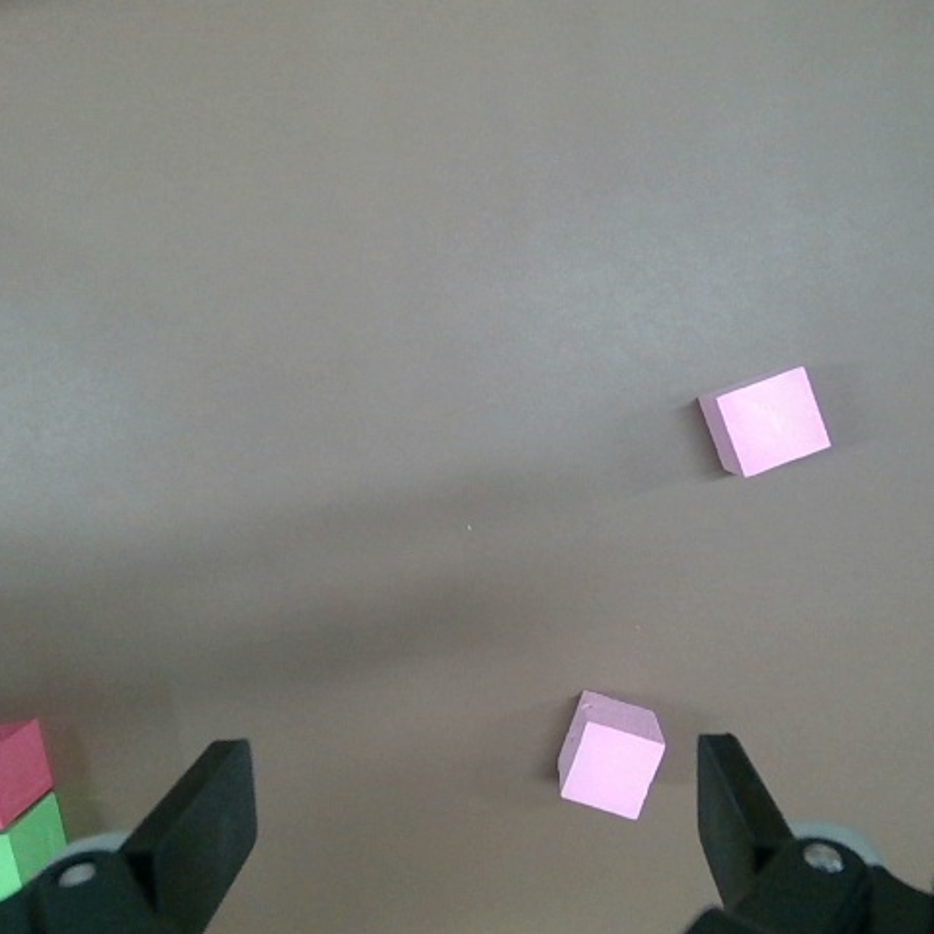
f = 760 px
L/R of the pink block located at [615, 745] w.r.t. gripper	Right
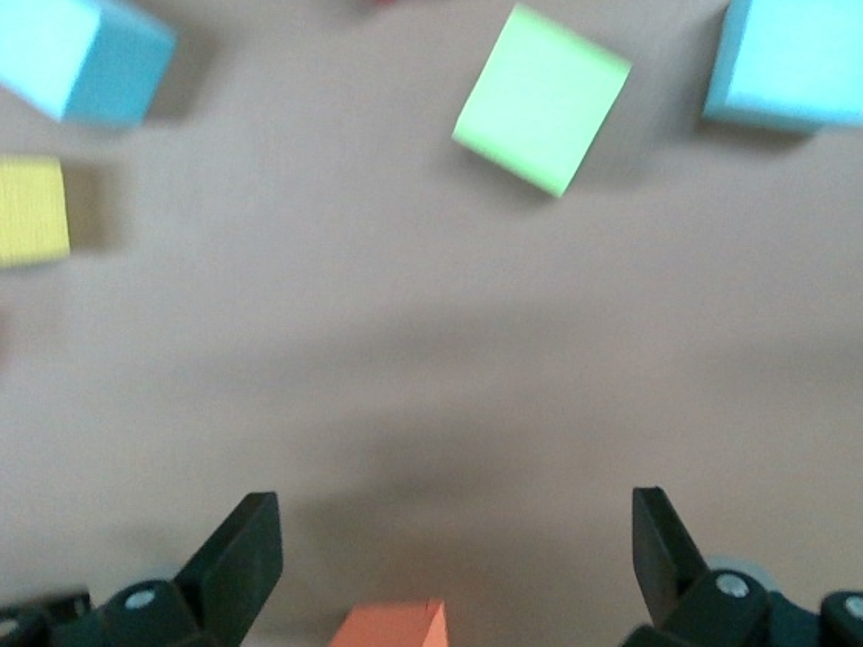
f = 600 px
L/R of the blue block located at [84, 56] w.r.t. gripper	Left
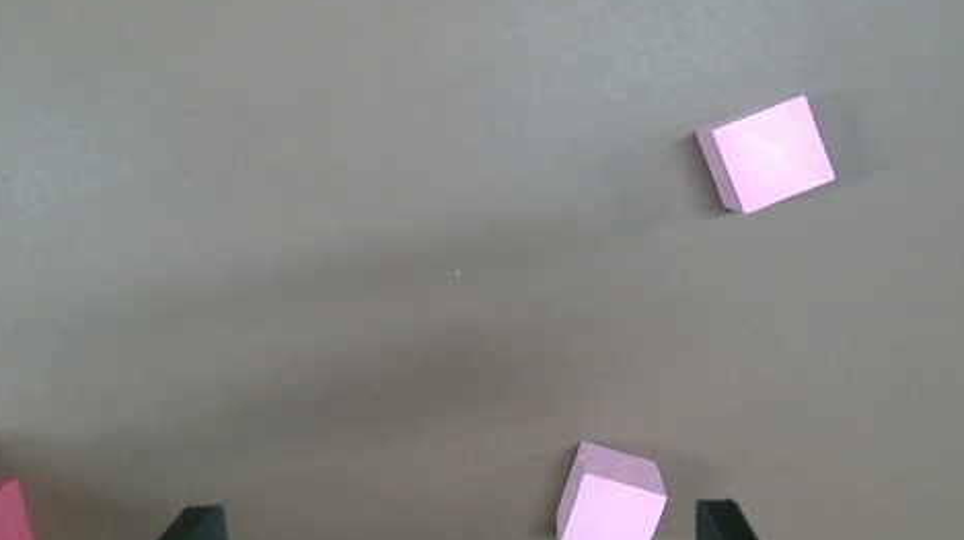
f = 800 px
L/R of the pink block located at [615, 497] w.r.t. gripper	Right
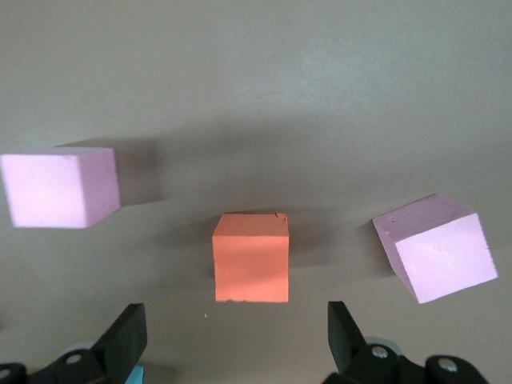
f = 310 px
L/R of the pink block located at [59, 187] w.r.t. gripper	Left
